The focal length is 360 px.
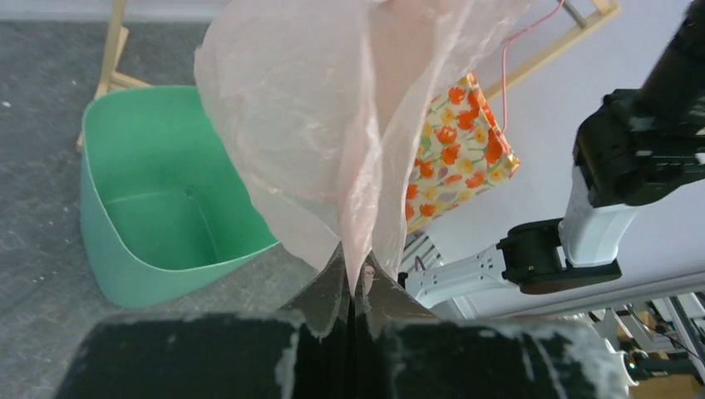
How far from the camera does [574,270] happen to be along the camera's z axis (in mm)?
466

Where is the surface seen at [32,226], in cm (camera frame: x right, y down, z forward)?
(-44.2, 3.5, 48.1)

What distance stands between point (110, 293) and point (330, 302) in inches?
19.57

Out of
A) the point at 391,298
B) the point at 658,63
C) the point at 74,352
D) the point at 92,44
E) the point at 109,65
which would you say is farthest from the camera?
the point at 92,44

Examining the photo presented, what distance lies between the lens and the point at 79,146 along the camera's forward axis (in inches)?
21.37

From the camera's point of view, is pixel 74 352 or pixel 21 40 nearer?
pixel 74 352

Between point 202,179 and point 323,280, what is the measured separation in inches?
22.18

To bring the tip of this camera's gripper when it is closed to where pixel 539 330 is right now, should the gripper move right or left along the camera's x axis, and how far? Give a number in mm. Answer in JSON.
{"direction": "right", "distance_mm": 18}

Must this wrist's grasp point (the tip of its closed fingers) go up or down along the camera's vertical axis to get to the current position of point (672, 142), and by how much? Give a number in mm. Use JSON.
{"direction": "up", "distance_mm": 63}

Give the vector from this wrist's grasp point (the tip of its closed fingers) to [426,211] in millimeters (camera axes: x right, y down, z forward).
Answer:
(135, 2, 548)

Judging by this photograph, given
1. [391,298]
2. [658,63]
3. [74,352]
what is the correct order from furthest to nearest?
[74,352] → [658,63] → [391,298]

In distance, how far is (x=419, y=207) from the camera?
2.322 ft

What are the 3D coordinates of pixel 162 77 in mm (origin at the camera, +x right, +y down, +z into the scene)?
(-382, -240, 696)

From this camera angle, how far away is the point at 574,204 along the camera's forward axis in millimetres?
394

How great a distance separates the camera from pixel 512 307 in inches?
34.22

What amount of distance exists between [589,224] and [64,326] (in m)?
0.650

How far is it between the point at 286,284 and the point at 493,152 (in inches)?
17.37

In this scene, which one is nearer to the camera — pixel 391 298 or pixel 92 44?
pixel 391 298

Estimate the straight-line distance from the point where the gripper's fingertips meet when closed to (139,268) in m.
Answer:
0.296

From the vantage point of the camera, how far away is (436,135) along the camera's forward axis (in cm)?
66.9

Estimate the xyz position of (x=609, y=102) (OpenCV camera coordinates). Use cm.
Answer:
(21.4, -8.3, 30.2)

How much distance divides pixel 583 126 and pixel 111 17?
60.3cm

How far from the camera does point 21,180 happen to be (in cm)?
49.4

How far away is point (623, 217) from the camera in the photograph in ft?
1.209

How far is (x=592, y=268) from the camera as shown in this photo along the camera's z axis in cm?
46.1

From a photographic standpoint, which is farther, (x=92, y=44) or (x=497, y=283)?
(x=92, y=44)

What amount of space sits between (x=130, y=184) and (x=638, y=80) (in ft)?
2.821
